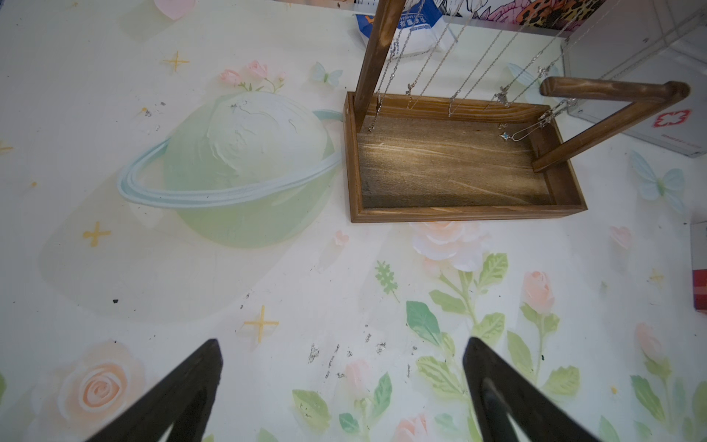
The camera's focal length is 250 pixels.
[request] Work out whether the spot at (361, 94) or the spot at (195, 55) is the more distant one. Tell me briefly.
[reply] I'd go with the spot at (195, 55).
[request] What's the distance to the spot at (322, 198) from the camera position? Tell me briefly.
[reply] The spot at (322, 198) sits about 0.301 meters away.
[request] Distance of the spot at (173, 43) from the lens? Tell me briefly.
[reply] That's 0.330 meters.
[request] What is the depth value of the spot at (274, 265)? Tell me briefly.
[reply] It's about 0.269 meters away.
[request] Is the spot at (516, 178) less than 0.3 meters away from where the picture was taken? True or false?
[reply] false
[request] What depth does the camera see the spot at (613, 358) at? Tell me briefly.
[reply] Approximately 0.303 meters.
